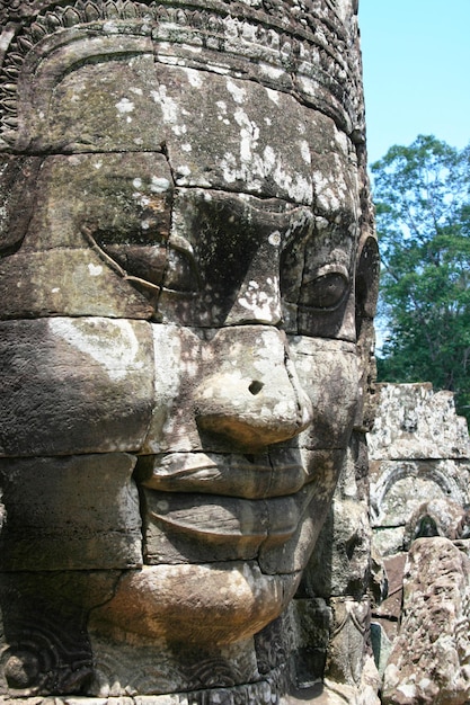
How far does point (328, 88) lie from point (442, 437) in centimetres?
961

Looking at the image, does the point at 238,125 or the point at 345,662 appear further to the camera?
the point at 345,662

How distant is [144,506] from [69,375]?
0.58m

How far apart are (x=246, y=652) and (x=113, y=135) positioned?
6.95 ft

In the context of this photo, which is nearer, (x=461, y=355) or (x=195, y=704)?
(x=195, y=704)

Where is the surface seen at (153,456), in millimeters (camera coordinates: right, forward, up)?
(-300, 3797, -386)

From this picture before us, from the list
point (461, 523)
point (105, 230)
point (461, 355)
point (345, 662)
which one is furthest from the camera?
point (461, 355)

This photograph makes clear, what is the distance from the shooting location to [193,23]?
3961mm

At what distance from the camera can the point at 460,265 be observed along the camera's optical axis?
101ft

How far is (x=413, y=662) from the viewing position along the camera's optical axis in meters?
4.80

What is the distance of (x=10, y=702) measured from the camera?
3732 mm

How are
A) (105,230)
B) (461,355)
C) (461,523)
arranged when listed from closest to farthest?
(105,230) < (461,523) < (461,355)

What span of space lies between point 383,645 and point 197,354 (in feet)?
7.79

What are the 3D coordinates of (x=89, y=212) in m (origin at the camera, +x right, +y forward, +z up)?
(-0.53, 3.75, 0.51)

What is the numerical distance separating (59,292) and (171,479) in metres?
0.80

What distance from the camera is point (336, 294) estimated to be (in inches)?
173

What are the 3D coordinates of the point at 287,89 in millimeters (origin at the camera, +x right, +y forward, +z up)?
(217, 4203, 1078)

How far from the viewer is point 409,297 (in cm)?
3048

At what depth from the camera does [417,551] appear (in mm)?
5320

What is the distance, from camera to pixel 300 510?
13.9 feet

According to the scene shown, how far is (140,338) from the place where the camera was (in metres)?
3.78

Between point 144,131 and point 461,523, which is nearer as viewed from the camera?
point 144,131

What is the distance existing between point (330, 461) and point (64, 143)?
1.73m
